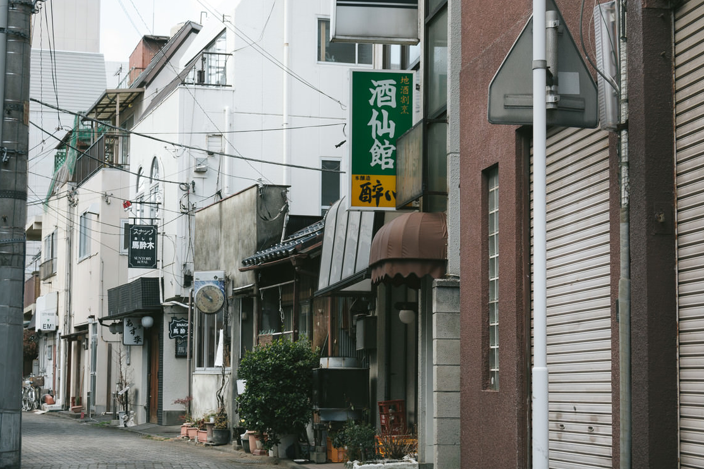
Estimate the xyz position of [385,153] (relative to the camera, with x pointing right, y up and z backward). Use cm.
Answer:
(46, 113, -1510)

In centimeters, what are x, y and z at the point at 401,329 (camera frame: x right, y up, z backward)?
(82, -158, -1790)

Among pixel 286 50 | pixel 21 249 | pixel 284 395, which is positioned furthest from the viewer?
pixel 286 50

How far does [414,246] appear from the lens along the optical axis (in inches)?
523

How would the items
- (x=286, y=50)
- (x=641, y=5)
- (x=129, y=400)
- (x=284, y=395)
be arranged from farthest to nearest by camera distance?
(x=129, y=400)
(x=286, y=50)
(x=284, y=395)
(x=641, y=5)

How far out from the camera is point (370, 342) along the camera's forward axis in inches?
729

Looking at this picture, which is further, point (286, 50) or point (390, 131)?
point (286, 50)

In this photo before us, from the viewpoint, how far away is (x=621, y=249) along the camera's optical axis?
308 inches

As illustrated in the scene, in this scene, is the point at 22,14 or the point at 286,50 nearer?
the point at 22,14

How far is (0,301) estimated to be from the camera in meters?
13.4

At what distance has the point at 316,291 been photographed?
19.4 metres

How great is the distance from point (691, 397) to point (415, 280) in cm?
657

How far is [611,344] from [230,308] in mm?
19052

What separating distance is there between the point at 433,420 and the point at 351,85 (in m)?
4.70

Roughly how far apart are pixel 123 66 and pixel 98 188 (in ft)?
64.6

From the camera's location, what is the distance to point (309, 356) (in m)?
19.6

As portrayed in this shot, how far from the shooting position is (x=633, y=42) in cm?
791

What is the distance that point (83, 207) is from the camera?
42627 millimetres

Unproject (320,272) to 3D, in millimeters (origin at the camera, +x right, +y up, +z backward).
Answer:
(-542, -650, -18557)

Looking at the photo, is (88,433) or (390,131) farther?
(88,433)

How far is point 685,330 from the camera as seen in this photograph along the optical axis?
7454 mm

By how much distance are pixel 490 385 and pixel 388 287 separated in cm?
717

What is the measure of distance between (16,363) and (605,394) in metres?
7.94
